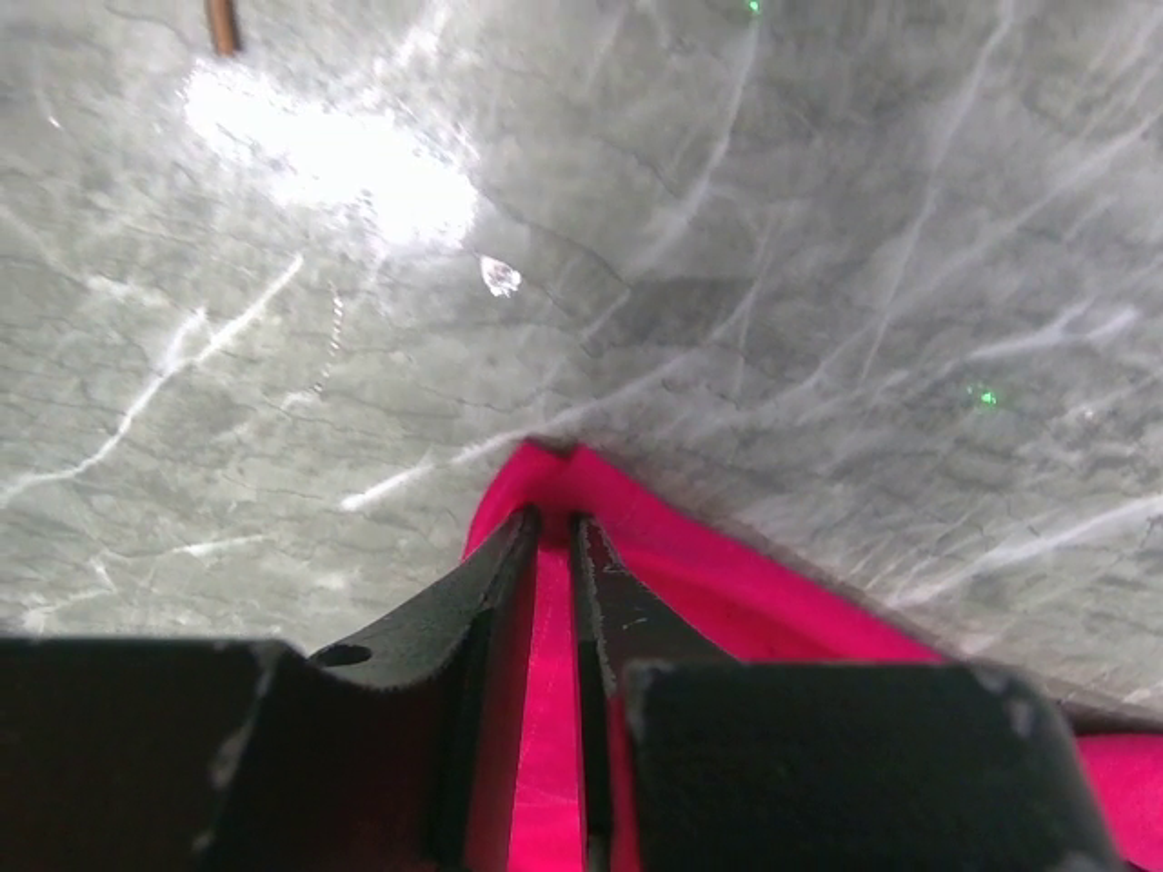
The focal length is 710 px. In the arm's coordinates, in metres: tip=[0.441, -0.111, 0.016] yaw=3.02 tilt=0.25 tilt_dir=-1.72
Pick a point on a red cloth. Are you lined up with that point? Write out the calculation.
Red cloth: pixel (745, 600)
Going straight down, the gripper lands at: (551, 517)
Gap right in the image: about 0.043 m
Gap up in the image: about -0.022 m
Image right, in the arm's axes = (cos(yaw), sin(yaw)) = (cos(3.02), sin(3.02)) = (-0.993, 0.121)
Image up, in the arm's axes = (-sin(yaw), cos(yaw)) = (-0.121, -0.993)
Move = gap right * image right + gap up * image up = 0.043 * (-0.993, 0.121) + (-0.022) * (-0.121, -0.993) = (-0.040, 0.027) m
Target = tip + move = (0.441, -0.111) + (-0.040, 0.027) = (0.401, -0.084) m
Length of the move = sqrt((-0.040)^2 + 0.027^2) = 0.048 m
Lined up (within 0.02 m)? 0.048 >= 0.02, so no
